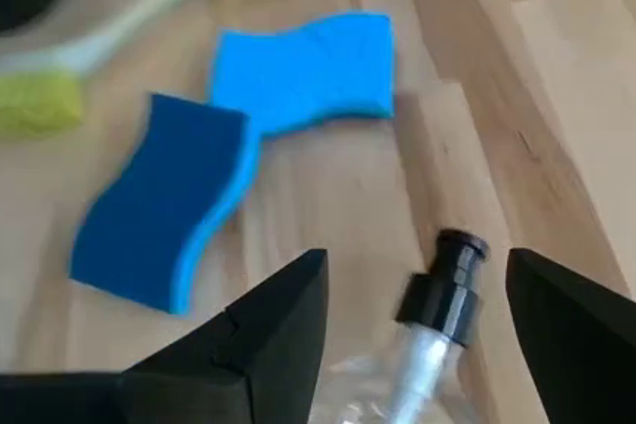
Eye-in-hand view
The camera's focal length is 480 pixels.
<question>The sponge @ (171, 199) doesn't move. Which way, right or left, does the bottle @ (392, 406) need to travel in the image to reach it?</question>
<answer>Left</answer>
<question>Which way in the image, up or down, should the robot move the bottle to put it at the sponge?</question>
<answer>Up</answer>
<question>Is 8.5 centimeters forward too short, in the sense that the gripper's fingertips would stop short of the bottle?</question>
<answer>No</answer>
